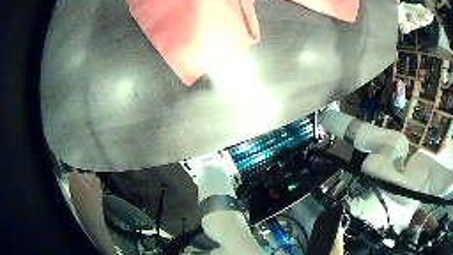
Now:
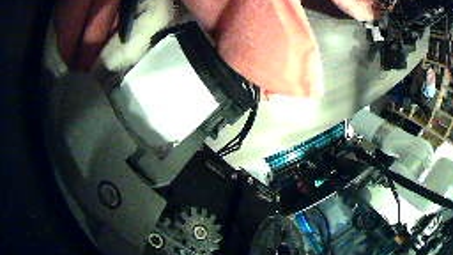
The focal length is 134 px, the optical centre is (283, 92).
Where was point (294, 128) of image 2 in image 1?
[260, 114]
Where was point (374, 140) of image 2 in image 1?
[346, 137]
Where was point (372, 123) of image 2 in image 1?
[343, 119]
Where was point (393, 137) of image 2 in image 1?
[366, 131]
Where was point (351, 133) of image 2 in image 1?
[322, 134]
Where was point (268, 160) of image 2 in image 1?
[235, 159]
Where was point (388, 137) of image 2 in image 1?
[361, 131]
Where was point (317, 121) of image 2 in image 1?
[284, 109]
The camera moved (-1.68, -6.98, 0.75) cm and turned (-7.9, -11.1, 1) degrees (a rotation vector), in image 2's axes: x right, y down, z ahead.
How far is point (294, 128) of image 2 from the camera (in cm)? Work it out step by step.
Match in image 1: (260, 114)
Lens distortion: small
With the camera's turn undone = (260, 114) rotated by (7.9, 11.1, -1) degrees = (287, 95)
Shift in y = 95 - 128 = -33 px
Pixels from centre = 95 - 92 = 3 px
Depth = (focal length * move down - pixels from centre * move ahead) / shift = (134 * (-6.98) - 3 * 0.75) / (-33) = (-935.32 - 2.25) / (-33) = -937.57 / (-33) = 28.4 cm
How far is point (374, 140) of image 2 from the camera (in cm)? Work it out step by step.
Match in image 1: (346, 137)
Lens distortion: too large to triangulate
Estimated depth: about 37.8 cm
